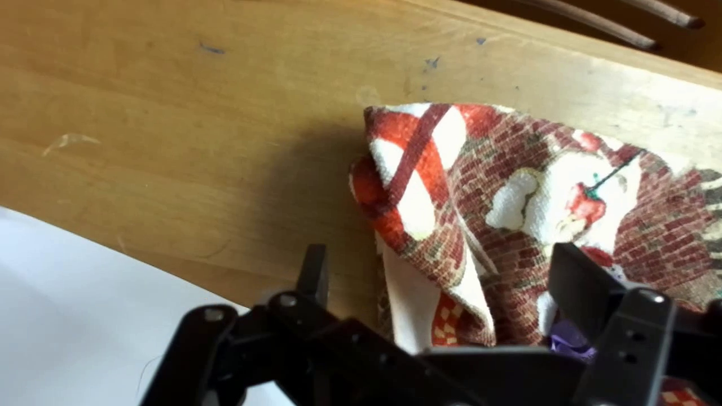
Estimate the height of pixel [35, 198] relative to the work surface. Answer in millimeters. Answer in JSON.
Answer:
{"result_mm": 0}
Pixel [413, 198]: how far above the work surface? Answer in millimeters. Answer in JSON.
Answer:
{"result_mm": 69}
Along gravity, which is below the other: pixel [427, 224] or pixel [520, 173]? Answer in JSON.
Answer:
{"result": "pixel [520, 173]"}
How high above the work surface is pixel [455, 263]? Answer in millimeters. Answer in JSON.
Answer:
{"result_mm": 61}
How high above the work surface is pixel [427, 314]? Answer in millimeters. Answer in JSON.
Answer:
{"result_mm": 23}
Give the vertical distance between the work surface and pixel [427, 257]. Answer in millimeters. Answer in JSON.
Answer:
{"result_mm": 66}
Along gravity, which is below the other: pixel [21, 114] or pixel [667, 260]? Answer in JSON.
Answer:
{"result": "pixel [21, 114]"}
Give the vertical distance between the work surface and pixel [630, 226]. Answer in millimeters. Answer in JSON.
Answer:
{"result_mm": 20}
